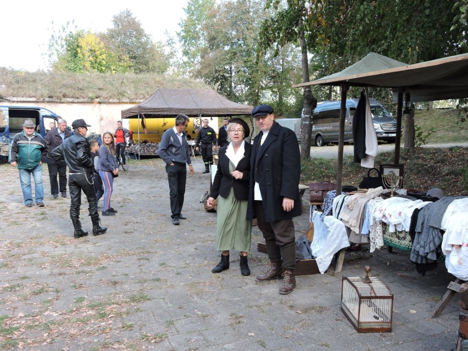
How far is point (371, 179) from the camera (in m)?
5.89
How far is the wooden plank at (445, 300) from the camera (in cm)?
367.6
